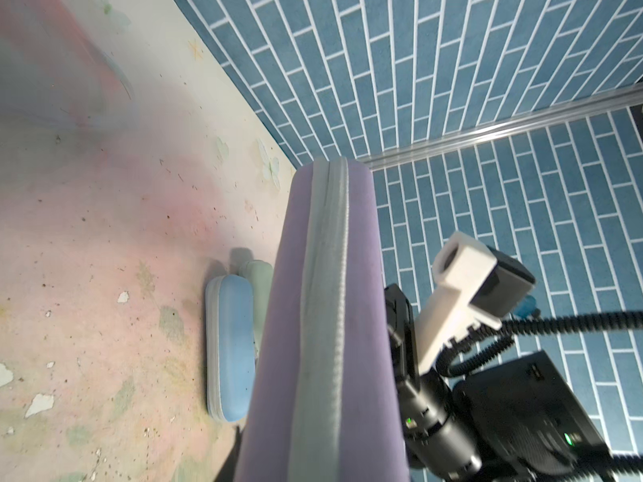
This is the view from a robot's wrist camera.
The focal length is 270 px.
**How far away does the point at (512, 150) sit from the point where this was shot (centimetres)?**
74.7 cm

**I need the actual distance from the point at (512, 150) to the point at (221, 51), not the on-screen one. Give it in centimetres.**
73.0 cm

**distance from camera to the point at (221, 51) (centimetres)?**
48.5 cm

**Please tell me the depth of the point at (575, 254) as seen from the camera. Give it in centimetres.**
65.9 cm

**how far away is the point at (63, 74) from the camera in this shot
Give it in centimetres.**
23.5 cm

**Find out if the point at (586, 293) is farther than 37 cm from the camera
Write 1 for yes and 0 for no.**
1

